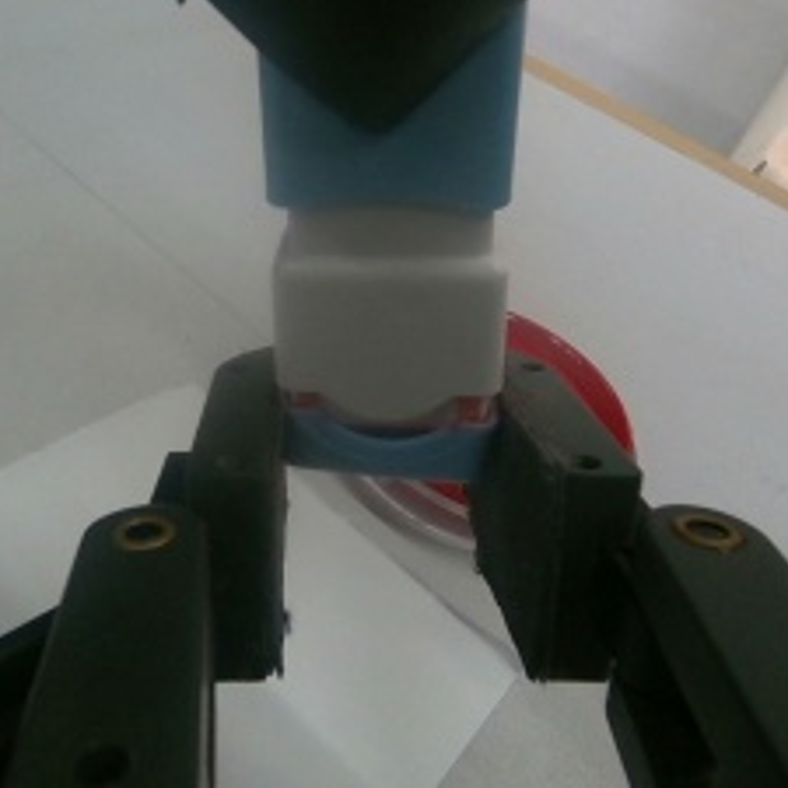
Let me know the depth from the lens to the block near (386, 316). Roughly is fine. 3 in.
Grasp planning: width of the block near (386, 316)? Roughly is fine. 1 in.
